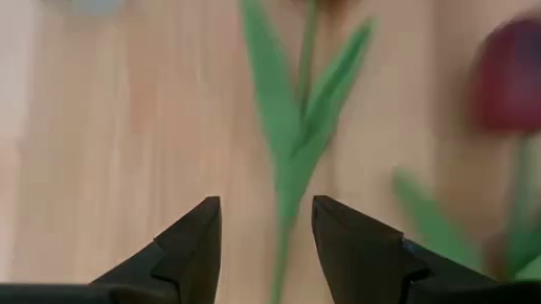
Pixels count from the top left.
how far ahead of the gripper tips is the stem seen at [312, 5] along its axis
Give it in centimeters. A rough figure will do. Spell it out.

Eleven centimetres.

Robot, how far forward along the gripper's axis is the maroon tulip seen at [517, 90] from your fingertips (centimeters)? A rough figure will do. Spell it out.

Three centimetres.

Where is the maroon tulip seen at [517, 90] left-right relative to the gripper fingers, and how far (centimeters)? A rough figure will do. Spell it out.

Ten centimetres to the right.

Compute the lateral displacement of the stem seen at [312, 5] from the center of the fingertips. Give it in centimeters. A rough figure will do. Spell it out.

Three centimetres to the right.

